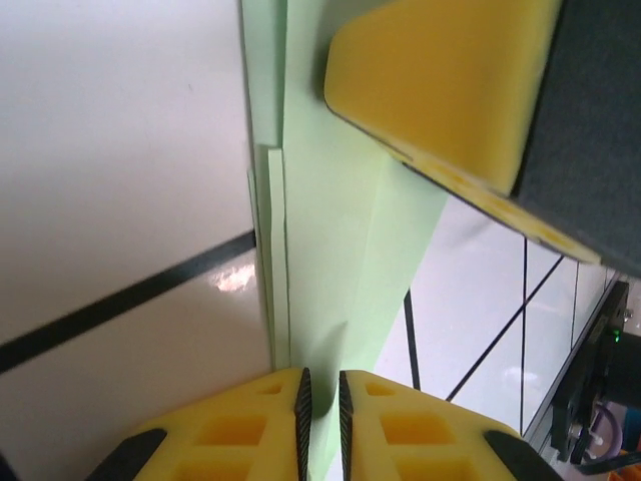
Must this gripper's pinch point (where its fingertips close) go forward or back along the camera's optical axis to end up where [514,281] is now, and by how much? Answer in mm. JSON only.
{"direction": "forward", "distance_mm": 98}

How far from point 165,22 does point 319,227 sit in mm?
50

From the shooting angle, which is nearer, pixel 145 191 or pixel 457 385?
pixel 145 191

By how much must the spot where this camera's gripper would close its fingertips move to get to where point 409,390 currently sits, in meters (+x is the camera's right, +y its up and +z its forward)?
(0.016, 0.005, -0.016)

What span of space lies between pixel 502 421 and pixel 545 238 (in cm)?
17.2

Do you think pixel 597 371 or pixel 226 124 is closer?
pixel 226 124

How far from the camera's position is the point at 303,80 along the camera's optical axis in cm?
8.1

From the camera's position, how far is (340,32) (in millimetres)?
72

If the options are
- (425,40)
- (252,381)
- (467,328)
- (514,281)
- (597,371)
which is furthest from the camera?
(597,371)

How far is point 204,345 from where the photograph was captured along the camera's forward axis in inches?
3.03

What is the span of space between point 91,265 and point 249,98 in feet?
0.133

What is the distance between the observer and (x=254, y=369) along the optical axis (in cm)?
8.7

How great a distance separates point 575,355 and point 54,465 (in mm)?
366

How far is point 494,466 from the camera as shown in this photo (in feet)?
0.178

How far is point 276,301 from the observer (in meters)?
0.087

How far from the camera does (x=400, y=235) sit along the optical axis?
0.117 m

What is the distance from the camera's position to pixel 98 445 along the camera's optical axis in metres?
0.066

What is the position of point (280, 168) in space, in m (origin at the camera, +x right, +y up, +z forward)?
(-0.008, 0.015, 0.082)

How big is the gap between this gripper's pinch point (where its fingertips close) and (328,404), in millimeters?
13

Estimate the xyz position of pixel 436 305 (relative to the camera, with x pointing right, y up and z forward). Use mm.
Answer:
(42, -22, 140)

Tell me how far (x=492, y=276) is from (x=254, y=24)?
14.3 centimetres

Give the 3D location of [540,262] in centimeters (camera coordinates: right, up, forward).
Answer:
(12.2, -1.1, 21.6)

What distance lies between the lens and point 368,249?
0.107m

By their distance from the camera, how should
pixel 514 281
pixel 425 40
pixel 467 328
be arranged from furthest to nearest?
1. pixel 514 281
2. pixel 467 328
3. pixel 425 40

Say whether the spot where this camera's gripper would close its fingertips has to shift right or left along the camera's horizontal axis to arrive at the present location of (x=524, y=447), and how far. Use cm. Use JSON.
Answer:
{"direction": "right", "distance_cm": 3.0}

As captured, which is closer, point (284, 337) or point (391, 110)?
point (391, 110)

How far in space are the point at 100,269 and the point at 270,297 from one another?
0.115ft
